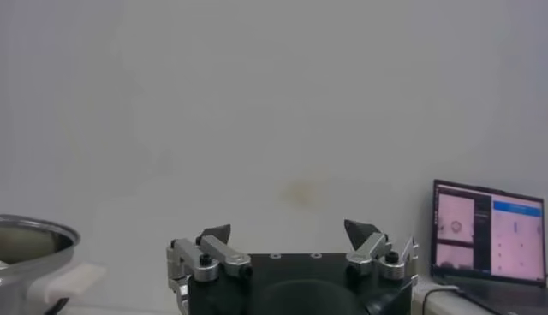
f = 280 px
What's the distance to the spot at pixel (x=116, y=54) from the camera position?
678 mm
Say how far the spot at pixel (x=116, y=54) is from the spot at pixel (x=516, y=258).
1162 mm
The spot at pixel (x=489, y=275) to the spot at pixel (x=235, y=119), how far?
772 mm
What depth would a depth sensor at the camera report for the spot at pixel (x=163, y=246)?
673 mm
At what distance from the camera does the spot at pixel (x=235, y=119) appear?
709 mm
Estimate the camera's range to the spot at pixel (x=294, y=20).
742 mm
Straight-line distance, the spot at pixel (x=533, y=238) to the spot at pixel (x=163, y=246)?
983 mm
